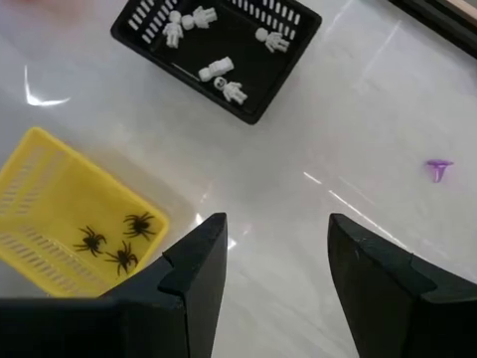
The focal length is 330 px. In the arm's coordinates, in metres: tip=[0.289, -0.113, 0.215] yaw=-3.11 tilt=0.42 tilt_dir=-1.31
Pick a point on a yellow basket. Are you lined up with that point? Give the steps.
Yellow basket: pixel (27, 214)
Spot straight below the gripper: (285, 206)
Error right in the picture ≈ -0.263 m
Error up in the picture ≈ -0.010 m
Picture right, in the arm's axes = (cos(yaw), sin(yaw)) = (cos(-3.11), sin(-3.11)) = (-1.000, -0.032)
Picture up, in the arm's axes = (-sin(yaw), cos(yaw)) = (0.032, -1.000)
Move = error right · picture right + error up · picture up = -0.263 · (-1.000, -0.032) + (-0.010) · (0.032, -1.000) = (0.263, 0.018) m
Target = tip + move = (0.289, -0.113) + (0.263, 0.018) = (0.552, -0.095) m
Distance to move = √(0.263² + 0.018²) = 0.264 m
Lined up (within 0.02 m)? 0.264 ≥ 0.02, so no
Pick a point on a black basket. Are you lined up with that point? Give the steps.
Black basket: pixel (136, 30)
Spot straight below the gripper: (285, 206)
Error right in the picture ≈ -0.140 m
Error up in the picture ≈ 0.165 m
Picture right, in the arm's axes = (cos(yaw), sin(yaw)) = (cos(-3.11), sin(-3.11)) = (-1.000, -0.032)
Picture up, in the arm's axes = (-sin(yaw), cos(yaw)) = (0.032, -1.000)
Move = error right · picture right + error up · picture up = -0.140 · (-1.000, -0.032) + 0.165 · (0.032, -1.000) = (0.145, -0.161) m
Target = tip + move = (0.289, -0.113) + (0.145, -0.161) = (0.434, -0.274) m
Distance to move = √(0.145² + (-0.161)²) = 0.217 m
Lined up (within 0.02 m)? 0.217 ≥ 0.02, so no
